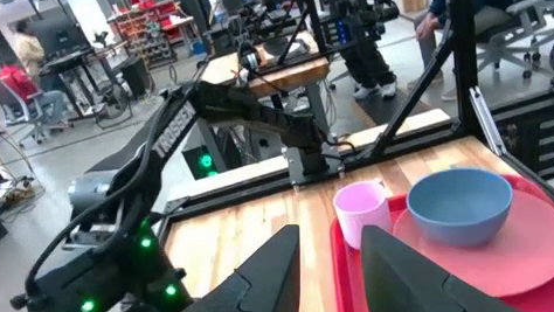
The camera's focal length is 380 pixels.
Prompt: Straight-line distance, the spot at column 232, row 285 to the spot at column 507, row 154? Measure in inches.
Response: The direct distance between the spot at column 232, row 285 and the spot at column 507, row 154 works out to 32 in.

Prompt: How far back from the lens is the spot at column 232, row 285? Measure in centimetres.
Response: Looking through the camera, the spot at column 232, row 285 is about 7 cm away.

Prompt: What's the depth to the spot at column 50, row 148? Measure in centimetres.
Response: Looking through the camera, the spot at column 50, row 148 is about 523 cm away.

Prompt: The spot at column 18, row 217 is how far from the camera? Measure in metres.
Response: The z-distance from the camera to the spot at column 18, row 217 is 3.62 m.

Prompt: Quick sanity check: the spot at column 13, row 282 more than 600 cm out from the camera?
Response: No

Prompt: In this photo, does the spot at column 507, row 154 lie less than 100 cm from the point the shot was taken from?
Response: Yes

